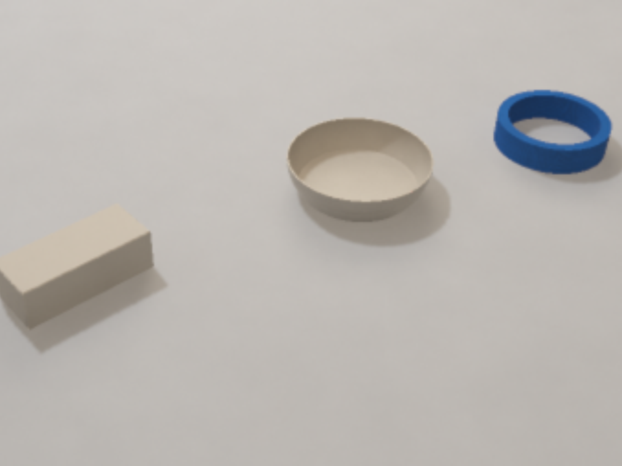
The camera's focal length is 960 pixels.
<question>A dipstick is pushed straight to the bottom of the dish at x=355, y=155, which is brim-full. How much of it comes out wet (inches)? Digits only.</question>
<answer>1</answer>
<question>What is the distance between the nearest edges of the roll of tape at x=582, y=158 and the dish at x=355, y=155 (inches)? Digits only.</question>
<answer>3</answer>
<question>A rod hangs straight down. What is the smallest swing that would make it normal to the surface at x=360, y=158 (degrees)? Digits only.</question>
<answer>1</answer>
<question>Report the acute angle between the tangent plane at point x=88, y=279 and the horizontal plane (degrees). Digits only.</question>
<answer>90</answer>
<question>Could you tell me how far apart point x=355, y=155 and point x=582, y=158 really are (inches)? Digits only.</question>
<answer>7</answer>
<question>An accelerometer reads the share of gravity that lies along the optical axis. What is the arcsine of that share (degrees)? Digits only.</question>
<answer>39</answer>
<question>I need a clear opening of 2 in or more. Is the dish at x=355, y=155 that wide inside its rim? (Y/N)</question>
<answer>Y.</answer>
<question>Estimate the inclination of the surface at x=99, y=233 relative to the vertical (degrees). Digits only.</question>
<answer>90</answer>
